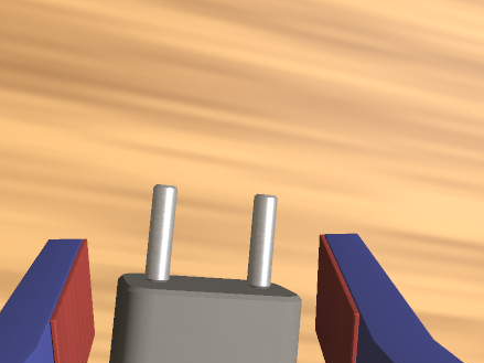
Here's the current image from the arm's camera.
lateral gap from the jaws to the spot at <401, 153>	right 43 mm
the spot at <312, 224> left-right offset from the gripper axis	right 23 mm
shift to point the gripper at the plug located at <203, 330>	left 0 mm, then down 3 mm
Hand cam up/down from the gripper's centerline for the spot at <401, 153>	up
